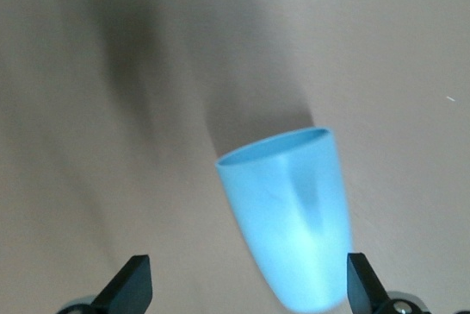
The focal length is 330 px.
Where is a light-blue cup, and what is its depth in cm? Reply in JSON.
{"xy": [281, 179], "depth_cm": 19.9}
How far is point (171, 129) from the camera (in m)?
0.248
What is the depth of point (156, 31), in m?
0.247
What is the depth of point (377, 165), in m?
0.252
